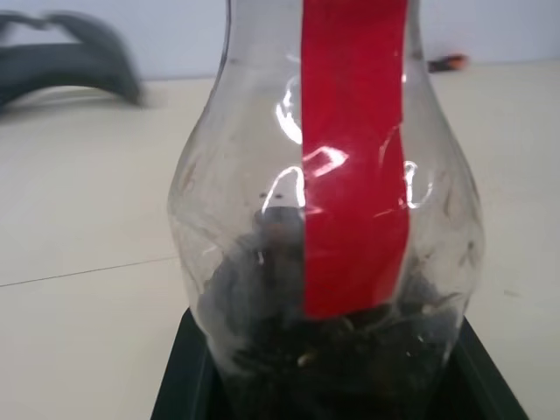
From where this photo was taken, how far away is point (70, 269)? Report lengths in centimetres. 21.5
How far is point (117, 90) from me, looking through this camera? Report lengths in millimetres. 420
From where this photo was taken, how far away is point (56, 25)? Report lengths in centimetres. 36.2
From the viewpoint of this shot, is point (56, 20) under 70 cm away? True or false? true
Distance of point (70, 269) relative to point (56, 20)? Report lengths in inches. 11.6
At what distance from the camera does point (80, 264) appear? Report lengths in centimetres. 21.8
